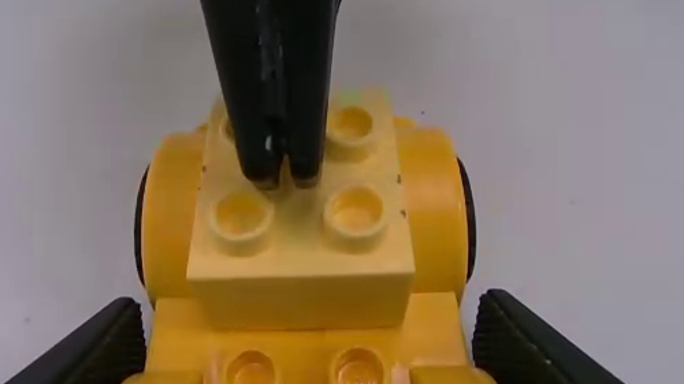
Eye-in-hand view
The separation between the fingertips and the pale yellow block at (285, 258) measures 2.9cm.
